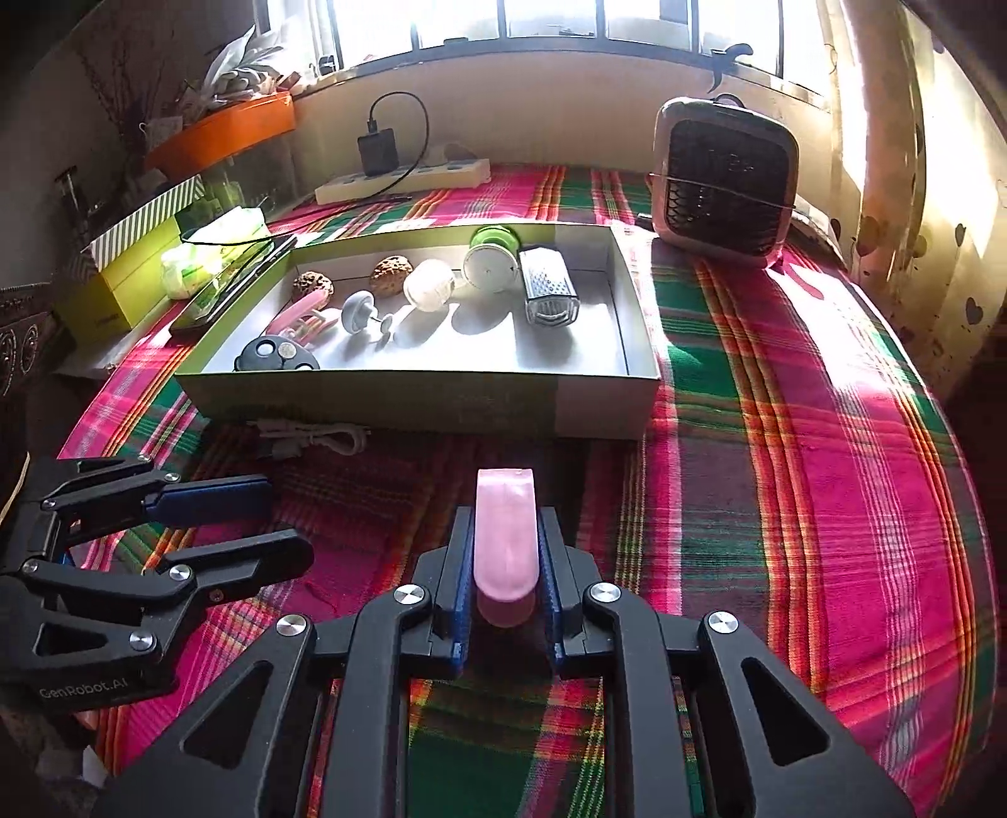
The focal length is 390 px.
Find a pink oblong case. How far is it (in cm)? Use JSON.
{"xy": [505, 535], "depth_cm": 10.3}
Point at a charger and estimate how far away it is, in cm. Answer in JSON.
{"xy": [403, 177], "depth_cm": 41.7}
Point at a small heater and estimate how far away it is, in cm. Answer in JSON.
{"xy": [724, 183], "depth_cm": 21.1}
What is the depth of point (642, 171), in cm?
46.6
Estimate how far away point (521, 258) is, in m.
0.22
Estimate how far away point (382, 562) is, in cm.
12.9
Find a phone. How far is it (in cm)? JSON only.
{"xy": [233, 290], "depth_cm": 27.5}
